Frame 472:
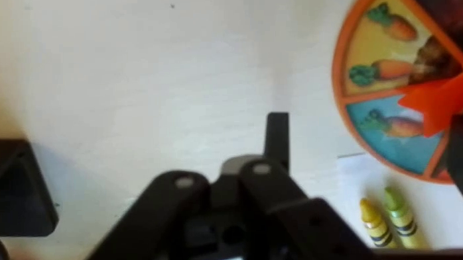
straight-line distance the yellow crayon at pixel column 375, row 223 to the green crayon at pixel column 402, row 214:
1.2 centimetres
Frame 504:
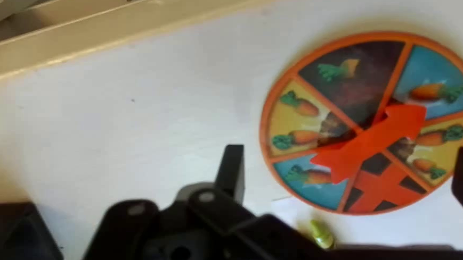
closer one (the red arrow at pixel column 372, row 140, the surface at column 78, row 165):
the red arrow at pixel column 372, row 140
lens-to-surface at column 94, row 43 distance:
16.3 centimetres
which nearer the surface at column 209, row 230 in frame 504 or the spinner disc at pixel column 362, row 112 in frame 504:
the surface at column 209, row 230 in frame 504
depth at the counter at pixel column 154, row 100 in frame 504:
16.9 centimetres
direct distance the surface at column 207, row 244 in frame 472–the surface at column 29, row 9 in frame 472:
10.0 centimetres
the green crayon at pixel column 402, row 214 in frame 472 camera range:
19.2 centimetres
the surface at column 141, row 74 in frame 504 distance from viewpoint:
16.3 centimetres
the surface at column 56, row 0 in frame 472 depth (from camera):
16.1 centimetres
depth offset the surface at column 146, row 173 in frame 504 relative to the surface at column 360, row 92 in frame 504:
3.7 centimetres
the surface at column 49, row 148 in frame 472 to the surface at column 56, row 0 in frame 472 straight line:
6.5 centimetres
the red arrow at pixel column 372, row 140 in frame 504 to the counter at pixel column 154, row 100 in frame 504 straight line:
9.6 centimetres
